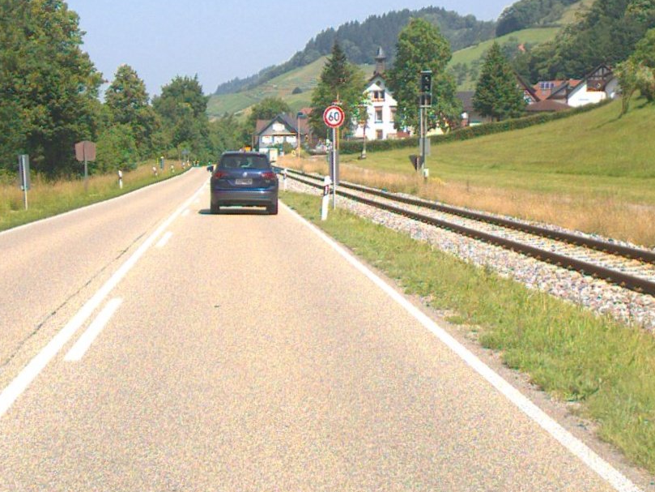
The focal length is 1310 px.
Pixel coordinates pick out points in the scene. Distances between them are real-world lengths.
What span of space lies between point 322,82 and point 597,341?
27.7 metres

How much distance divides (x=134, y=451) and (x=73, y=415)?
114cm

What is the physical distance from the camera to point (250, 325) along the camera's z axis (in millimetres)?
12241

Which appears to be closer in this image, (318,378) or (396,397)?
(396,397)

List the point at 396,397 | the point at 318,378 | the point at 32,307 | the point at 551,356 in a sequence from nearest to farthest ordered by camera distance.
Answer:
1. the point at 396,397
2. the point at 318,378
3. the point at 551,356
4. the point at 32,307

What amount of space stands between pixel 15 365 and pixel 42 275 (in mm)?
8136

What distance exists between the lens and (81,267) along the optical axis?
19125mm

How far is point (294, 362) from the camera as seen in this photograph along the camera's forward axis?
10.2 metres

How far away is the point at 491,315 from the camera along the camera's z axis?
1319 cm

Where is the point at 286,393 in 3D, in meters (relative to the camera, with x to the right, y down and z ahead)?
(-0.28, 0.94, 8.82)

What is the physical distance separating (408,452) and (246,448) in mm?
877

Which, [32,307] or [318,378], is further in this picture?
[32,307]

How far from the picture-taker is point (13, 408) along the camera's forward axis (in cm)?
805

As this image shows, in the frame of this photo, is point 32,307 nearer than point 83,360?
No

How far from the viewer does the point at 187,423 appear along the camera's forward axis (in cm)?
775

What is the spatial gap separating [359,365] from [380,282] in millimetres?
6889

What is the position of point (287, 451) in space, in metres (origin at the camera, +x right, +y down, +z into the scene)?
(-0.22, 1.05, 7.13)

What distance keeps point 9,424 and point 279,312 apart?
589 centimetres

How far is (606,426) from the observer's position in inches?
305

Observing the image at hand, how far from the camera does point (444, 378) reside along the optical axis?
9.60 metres

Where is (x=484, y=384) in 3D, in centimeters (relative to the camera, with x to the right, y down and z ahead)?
(109, 91, 925)

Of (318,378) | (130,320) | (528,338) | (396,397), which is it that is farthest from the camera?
(130,320)

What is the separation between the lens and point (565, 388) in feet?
29.0
